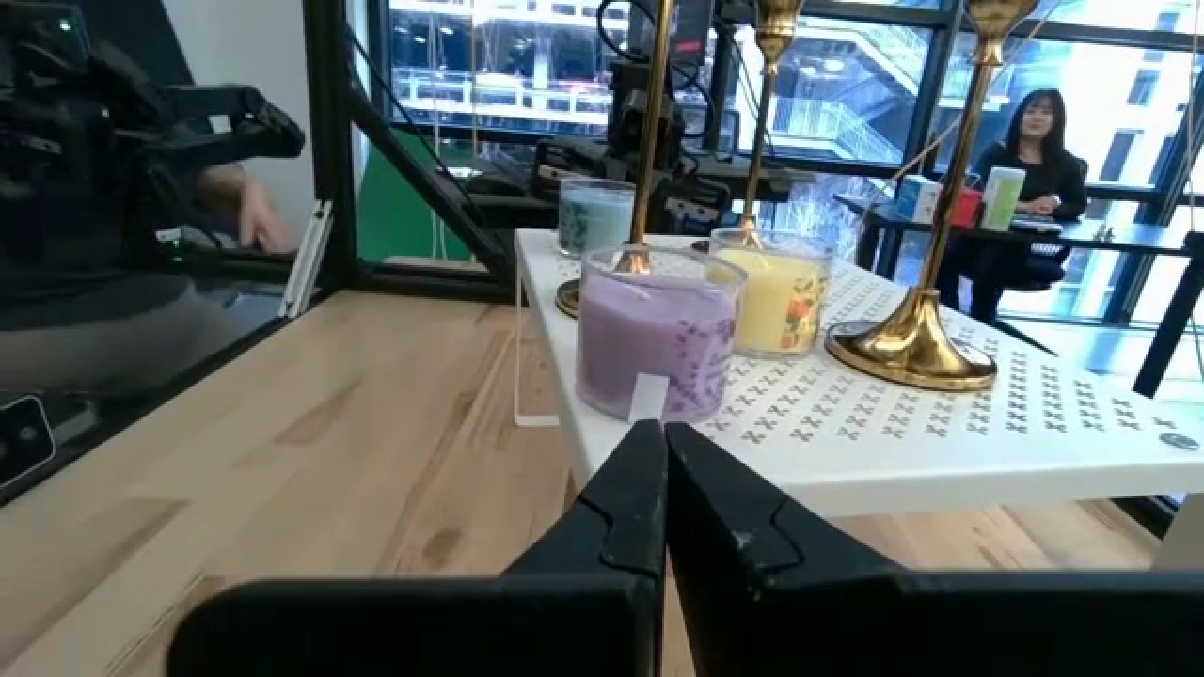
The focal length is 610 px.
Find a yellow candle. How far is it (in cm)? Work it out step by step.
Position in the image: (787, 281)
Endpoints: (771, 254), (771, 354)
Apparent size = 354 - 254 = 100 px
Physical size ≈ 3.9 cm
Depth = focal length * physical size / apparent size = 610 * 3.9 / 100 = 23.8 cm
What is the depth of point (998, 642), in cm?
3.6
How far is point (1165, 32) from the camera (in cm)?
339.2
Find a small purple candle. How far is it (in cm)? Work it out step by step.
Position in the image: (659, 318)
Endpoints: (580, 328), (731, 341)
Apparent size = sqrt((731 - 580)^2 + (341 - 328)^2) = 152 px
Physical size ≈ 4.6 cm
Depth = focal length * physical size / apparent size = 610 * 4.6 / 152 = 18.5 cm
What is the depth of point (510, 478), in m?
0.42
